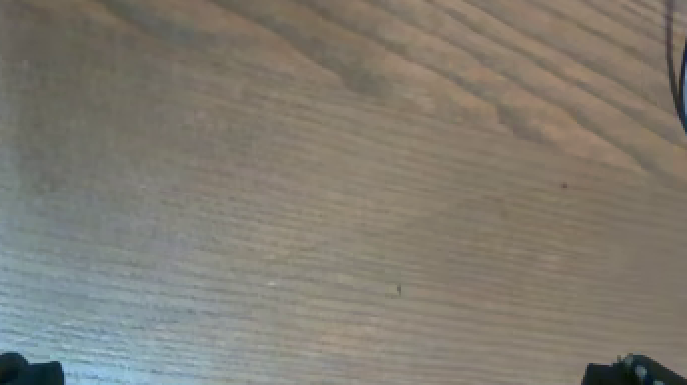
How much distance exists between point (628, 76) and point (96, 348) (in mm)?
282

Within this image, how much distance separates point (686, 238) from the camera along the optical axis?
1.192ft

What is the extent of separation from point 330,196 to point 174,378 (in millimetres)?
92

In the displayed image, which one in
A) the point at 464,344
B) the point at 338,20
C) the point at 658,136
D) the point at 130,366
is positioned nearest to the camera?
the point at 130,366

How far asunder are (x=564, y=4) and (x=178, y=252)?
21.6 centimetres

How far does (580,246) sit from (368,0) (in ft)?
0.537

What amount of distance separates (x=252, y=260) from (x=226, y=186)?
0.101 feet

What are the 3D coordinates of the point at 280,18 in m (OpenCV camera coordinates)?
(-0.025, -0.068, 0.251)

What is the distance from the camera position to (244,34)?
0.245 meters

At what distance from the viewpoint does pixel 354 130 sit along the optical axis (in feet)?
0.881

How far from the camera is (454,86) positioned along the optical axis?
11.38 inches

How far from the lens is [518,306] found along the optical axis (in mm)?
314

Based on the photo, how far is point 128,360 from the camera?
0.235 metres

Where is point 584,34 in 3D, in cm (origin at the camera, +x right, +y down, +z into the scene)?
(11.9, -7.8, 32.1)

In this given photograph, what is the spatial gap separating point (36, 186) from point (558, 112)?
23.4 cm

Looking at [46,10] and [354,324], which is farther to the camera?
[354,324]

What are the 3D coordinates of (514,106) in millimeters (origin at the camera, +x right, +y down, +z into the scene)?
(80, -40, 305)

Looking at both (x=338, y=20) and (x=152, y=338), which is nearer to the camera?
(x=152, y=338)

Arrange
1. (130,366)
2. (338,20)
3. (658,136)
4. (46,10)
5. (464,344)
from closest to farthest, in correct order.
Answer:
(46,10) < (130,366) < (338,20) < (464,344) < (658,136)

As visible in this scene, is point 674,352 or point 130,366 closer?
point 130,366

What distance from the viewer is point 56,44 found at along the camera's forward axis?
0.710 ft

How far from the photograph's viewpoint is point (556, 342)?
32.6 cm

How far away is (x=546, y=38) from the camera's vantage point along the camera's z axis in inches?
12.22
